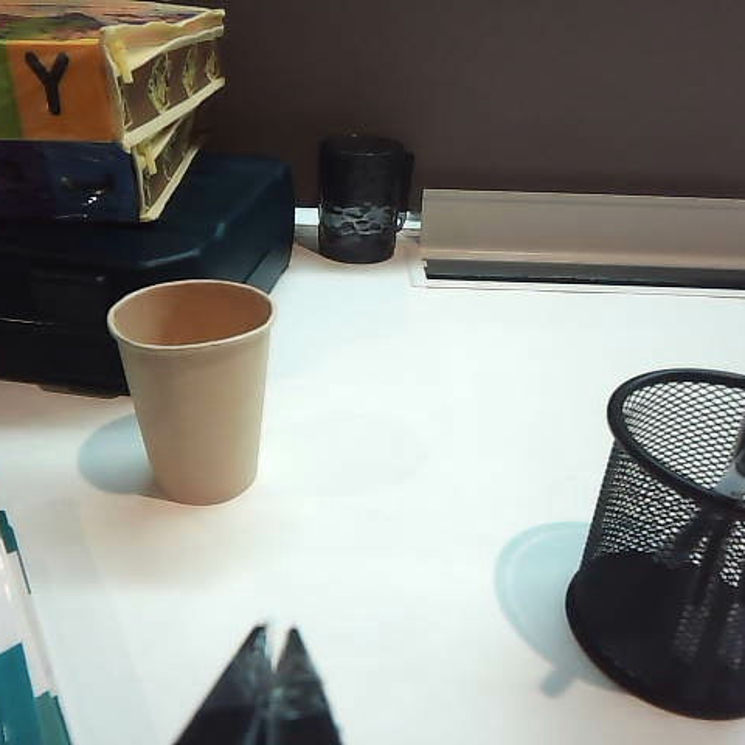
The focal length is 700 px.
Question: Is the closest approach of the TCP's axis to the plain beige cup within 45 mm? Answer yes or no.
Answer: no

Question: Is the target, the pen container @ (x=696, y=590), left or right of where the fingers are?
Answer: right

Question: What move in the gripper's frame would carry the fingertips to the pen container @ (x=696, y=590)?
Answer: right: 126 mm, down: 99 mm and forward: 109 mm

